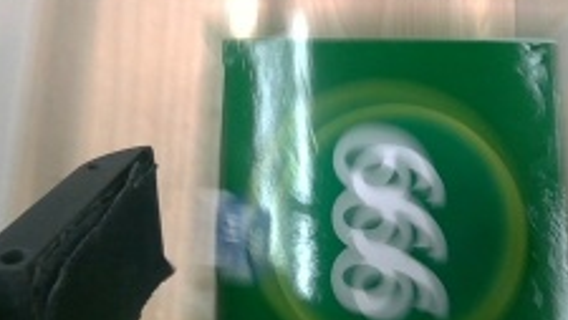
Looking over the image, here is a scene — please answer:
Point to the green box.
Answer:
(397, 248)

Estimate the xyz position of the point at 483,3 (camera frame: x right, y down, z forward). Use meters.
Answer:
(0.075, -0.059, 0.198)

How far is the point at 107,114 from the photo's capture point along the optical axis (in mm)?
208

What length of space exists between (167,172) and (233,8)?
6.6 cm

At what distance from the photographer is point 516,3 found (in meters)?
0.197

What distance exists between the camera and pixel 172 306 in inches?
7.68

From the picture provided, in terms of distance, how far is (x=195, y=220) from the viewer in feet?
0.653

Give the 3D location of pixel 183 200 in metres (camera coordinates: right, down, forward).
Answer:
(-0.036, 0.014, 0.201)

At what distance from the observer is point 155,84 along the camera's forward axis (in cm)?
20.7

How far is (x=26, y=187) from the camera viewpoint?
20.8cm

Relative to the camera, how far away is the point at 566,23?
0.641 ft

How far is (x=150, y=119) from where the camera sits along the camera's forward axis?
20.6cm

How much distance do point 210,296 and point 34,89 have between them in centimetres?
10.2

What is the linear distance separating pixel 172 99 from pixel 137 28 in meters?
0.031

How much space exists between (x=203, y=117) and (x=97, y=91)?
42mm
